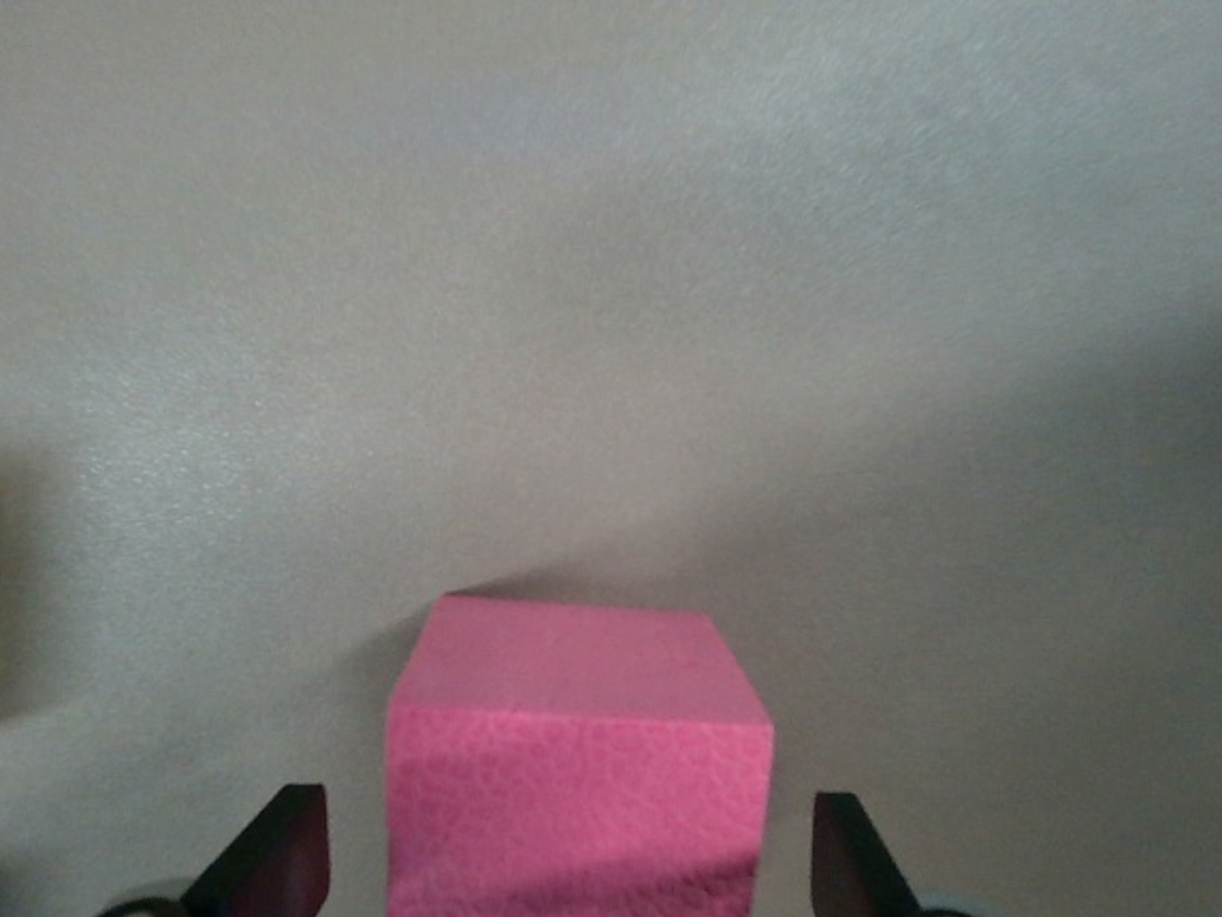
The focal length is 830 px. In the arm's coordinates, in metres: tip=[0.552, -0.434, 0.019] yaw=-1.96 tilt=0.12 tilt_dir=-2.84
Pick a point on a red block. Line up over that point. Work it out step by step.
Red block: at (576, 832)
Where the gripper would land: (571, 833)
Offset right in the image ≈ 0.001 m
Offset up in the image ≈ 0.020 m
Image right, in the arm's axes = (cos(yaw), sin(yaw)) = (cos(-1.96), sin(-1.96)) = (-0.379, -0.925)
Image up, in the arm's axes = (-sin(yaw), cos(yaw)) = (0.925, -0.379)
Move = offset right × image right + offset up × image up = 0.001 × (-0.379, -0.925) + 0.020 × (0.925, -0.379) = (0.018, -0.009) m
Target = tip + move = (0.552, -0.434) + (0.018, -0.009) = (0.570, -0.443) m
Length of the move = √(0.018² + (-0.009)²) = 0.02012 m
Lined up before the move (within 0.02 m)? 0.02012 ≥ 0.02, so no
